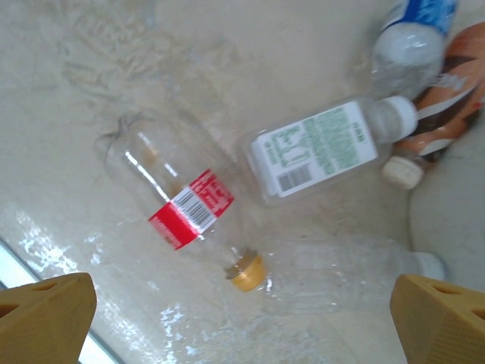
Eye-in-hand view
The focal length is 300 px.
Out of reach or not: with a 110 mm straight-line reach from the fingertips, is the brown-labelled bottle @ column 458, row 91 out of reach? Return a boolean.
True
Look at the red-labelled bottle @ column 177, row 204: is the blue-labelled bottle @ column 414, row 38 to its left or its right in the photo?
Right.
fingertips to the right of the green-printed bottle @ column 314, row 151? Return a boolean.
False
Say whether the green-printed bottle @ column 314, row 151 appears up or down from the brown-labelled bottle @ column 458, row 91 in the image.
Down.
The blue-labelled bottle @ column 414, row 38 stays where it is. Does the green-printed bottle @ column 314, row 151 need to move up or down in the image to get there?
Up.
